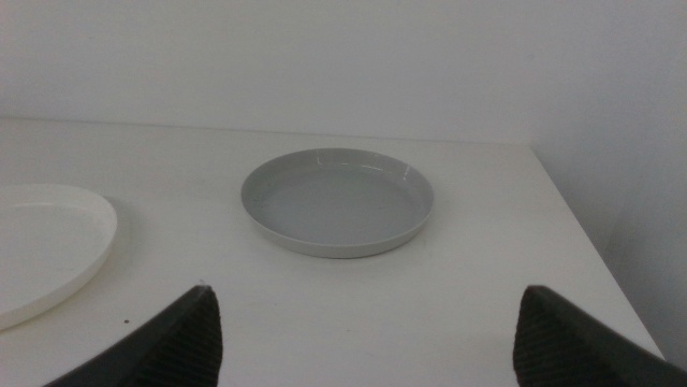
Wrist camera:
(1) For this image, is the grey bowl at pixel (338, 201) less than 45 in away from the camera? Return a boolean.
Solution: True
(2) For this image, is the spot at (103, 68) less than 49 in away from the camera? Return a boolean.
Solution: True
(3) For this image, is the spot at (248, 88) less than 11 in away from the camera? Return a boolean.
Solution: False
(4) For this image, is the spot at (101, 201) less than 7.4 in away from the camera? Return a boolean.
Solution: False
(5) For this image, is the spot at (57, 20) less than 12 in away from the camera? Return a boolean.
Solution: False
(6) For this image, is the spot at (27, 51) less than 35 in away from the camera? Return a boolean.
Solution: True
